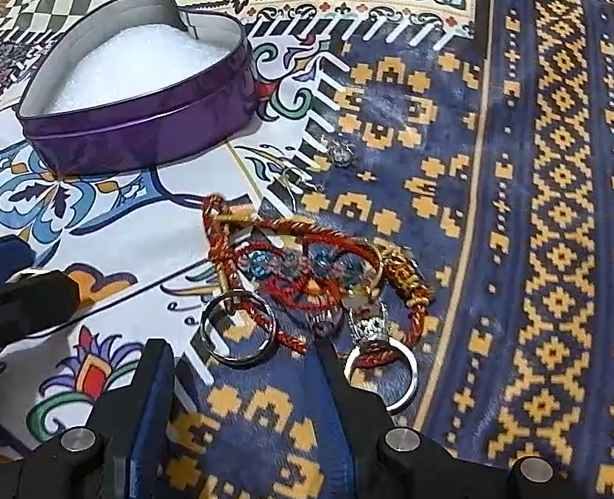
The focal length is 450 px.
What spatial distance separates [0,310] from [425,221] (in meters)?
0.134

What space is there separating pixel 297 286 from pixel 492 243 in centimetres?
6.6

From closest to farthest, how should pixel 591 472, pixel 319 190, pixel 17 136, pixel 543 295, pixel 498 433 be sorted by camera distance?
pixel 591 472 → pixel 498 433 → pixel 543 295 → pixel 319 190 → pixel 17 136

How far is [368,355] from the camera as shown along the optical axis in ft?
0.409

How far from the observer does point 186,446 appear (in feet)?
0.351

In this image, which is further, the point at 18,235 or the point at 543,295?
the point at 18,235

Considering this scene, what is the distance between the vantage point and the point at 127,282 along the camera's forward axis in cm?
14.4

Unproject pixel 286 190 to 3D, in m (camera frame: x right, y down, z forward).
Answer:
(-0.007, -0.020, 0.155)

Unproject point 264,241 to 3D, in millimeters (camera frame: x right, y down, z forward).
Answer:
(-14, -3, 147)

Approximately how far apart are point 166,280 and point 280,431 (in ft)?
0.208

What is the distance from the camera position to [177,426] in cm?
11.0

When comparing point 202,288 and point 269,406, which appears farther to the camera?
point 202,288

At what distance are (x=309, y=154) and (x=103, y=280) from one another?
9.0 cm

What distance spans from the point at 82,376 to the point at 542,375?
0.457ft

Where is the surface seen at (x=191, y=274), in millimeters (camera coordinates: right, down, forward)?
(-37, 8, 144)

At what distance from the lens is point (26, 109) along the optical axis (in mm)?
153

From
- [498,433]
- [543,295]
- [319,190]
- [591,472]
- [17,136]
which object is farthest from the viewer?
[17,136]

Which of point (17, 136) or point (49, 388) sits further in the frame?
point (17, 136)

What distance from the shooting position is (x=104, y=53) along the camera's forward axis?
18.6 centimetres

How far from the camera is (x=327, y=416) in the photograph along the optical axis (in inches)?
3.79

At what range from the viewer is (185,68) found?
0.172 metres

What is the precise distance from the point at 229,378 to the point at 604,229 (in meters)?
0.133

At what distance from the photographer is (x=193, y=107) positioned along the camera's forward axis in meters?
0.158
